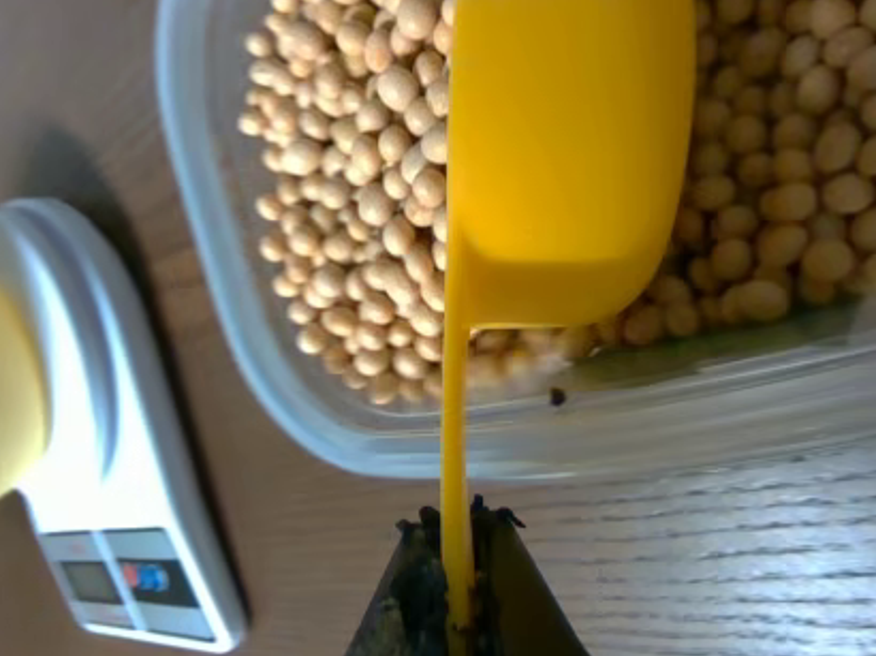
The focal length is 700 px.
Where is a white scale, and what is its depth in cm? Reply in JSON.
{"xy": [110, 488], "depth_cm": 31.1}
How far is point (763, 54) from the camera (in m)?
0.107
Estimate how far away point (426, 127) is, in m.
0.128
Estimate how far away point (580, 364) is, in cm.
11.9
